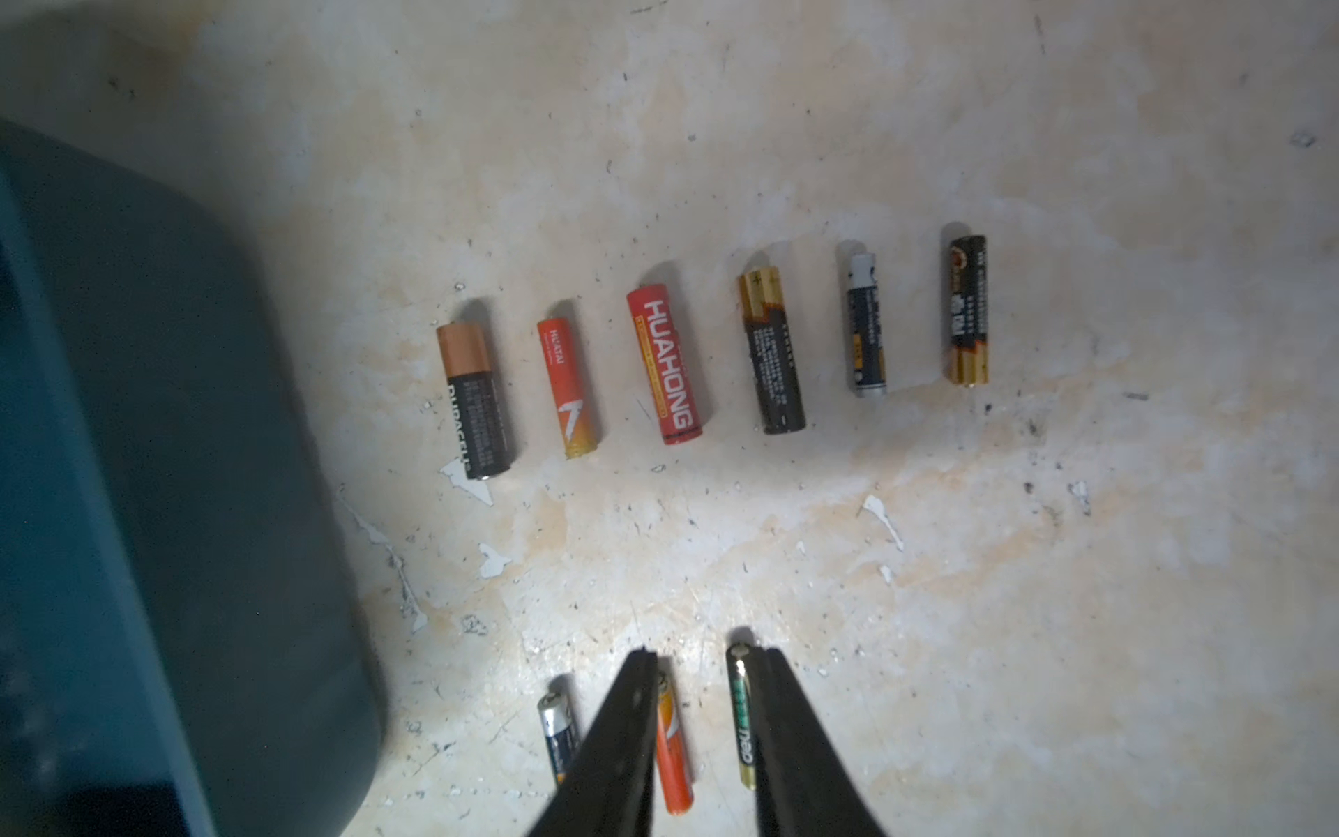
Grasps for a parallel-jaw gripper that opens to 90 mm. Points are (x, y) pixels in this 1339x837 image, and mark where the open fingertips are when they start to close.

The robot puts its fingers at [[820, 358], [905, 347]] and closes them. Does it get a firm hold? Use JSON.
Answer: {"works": true}

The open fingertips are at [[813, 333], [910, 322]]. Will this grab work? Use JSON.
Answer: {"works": true}

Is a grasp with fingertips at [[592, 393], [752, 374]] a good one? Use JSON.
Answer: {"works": false, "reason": "blocked"}

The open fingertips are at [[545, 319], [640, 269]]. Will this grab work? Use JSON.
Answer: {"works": false, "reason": "slips"}

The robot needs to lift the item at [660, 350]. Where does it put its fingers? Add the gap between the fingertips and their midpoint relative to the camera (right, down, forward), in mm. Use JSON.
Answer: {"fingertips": [[616, 380], [716, 349]], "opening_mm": 35, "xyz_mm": [-5, -14, 157]}

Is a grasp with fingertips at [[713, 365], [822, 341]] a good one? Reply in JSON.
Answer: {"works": true}

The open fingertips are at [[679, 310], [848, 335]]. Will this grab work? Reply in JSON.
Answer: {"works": false, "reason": "blocked"}

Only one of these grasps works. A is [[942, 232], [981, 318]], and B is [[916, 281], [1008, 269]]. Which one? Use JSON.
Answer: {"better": "B", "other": "finger_hits_object"}

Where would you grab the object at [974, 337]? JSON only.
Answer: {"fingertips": [[911, 315], [1012, 311]]}

